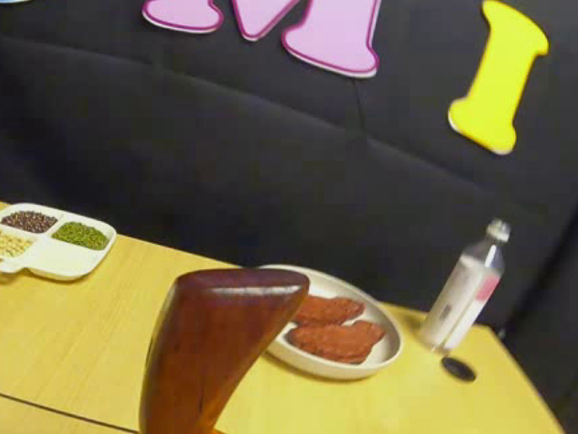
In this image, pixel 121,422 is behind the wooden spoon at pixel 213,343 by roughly 6.3 in.
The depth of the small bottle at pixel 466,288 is 19.3 in.
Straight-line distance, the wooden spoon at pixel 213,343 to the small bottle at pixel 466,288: 18.5 in.
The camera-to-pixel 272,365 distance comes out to 14.8 in.
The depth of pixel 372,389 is 15.1 in.
